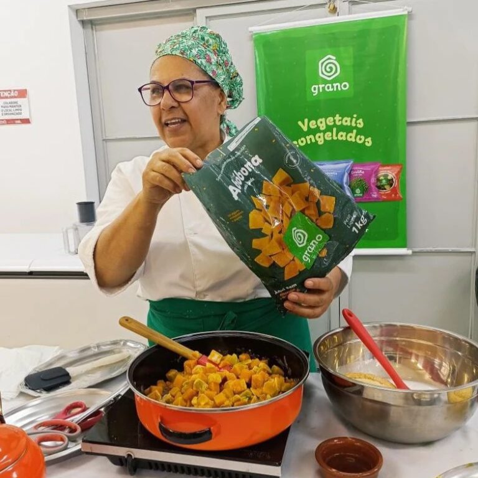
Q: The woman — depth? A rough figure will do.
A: 1.5 metres
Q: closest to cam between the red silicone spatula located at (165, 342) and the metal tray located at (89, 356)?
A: The red silicone spatula
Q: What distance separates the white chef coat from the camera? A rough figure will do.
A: 1.5 metres
